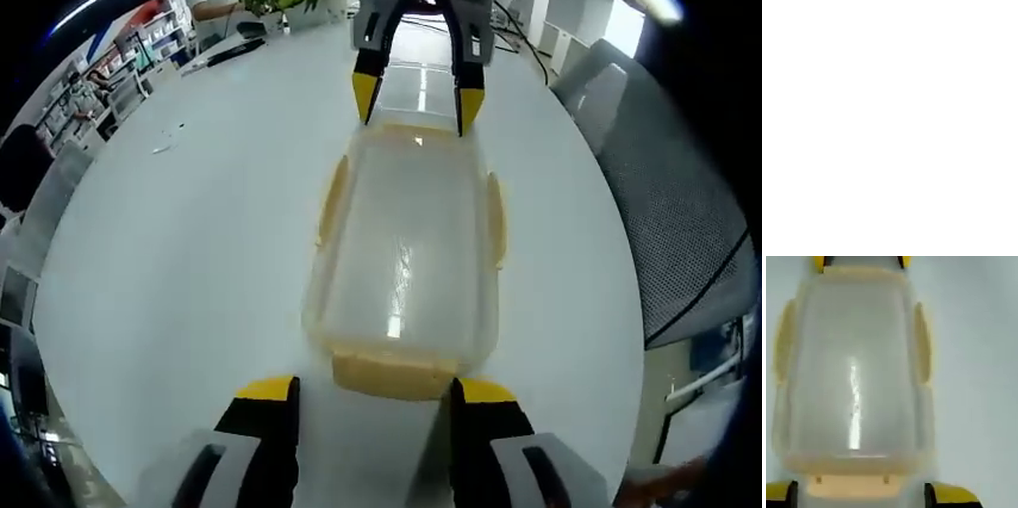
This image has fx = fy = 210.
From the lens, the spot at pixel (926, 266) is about 21.9 centimetres away.
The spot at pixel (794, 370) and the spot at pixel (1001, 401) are 17.0 centimetres apart.
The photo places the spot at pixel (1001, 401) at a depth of 16.5 centimetres.
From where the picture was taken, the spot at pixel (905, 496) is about 12.5 centimetres away.
